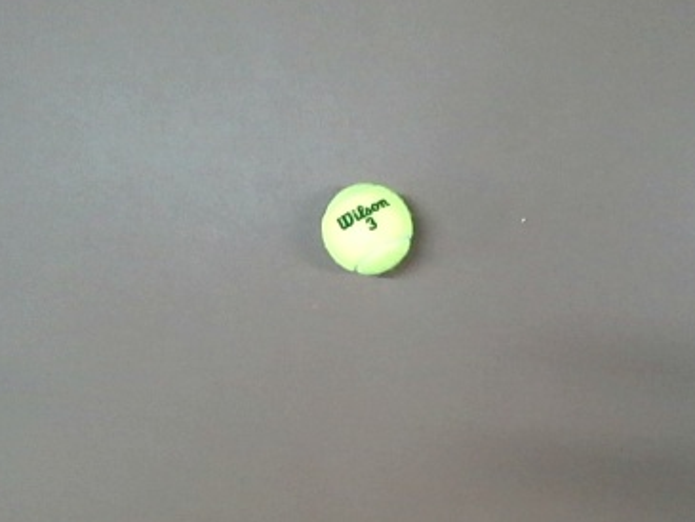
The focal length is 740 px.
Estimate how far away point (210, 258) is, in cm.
60.9
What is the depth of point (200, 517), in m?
0.647
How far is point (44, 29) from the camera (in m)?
0.585
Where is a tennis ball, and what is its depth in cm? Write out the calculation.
Pixel: (366, 223)
Opposite edges: (322, 229), (412, 229)
Apparent size = 412 - 322 = 90 px
Real size ≈ 6.6 cm
Distance from the camera = focal length · real size / apparent size = 740 · 6.6 / 90 = 54.3 cm
